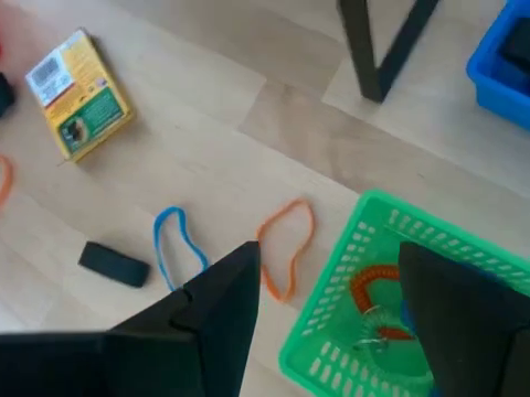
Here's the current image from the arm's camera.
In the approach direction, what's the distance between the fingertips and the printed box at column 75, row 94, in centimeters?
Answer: Roughly 22.3 centimeters ahead of the tips.
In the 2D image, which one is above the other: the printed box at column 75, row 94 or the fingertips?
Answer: In the 2D image, the printed box at column 75, row 94 is above the fingertips.
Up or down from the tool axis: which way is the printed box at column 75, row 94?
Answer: Go up.
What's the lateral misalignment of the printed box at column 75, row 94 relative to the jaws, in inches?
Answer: Approximately 8.1 inches to the left.
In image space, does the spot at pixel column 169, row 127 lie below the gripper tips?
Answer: No.
